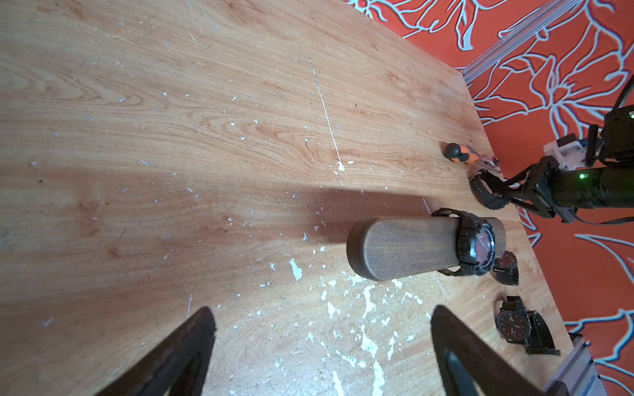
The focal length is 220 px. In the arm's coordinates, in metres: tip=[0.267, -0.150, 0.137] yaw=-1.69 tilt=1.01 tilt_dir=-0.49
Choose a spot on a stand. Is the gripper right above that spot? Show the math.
Stand: at (401, 249)
Going straight down, the gripper lands at: (249, 310)
Offset right in the image ~ 0.101 m
Offset up in the image ~ 0.043 m
Image right, in the arm's axes = (cos(yaw), sin(yaw)) = (cos(-1.69), sin(-1.69)) = (-0.119, -0.993)
Image up, in the arm's axes = (-sin(yaw), cos(yaw)) = (0.993, -0.119)
Move = offset right * image right + offset up * image up = 0.101 * (-0.119, -0.993) + 0.043 * (0.993, -0.119) = (0.031, -0.105) m
Goal = tip + move = (0.267, -0.150) + (0.031, -0.105) = (0.298, -0.255) m
Length of the move = sqrt(0.031**2 + (-0.105)**2) = 0.109 m
Lined up (within 0.02 m)? 0.109 >= 0.02, so no
